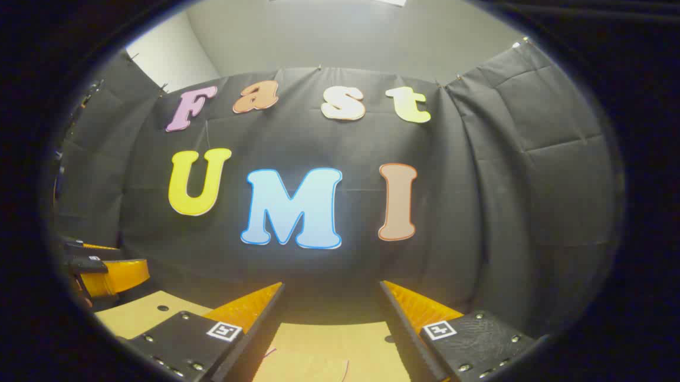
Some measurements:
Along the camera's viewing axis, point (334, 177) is 27.7 inches out.
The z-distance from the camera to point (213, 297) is 19.2 inches.
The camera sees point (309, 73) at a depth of 37.1 inches.
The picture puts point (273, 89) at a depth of 33.2 inches.
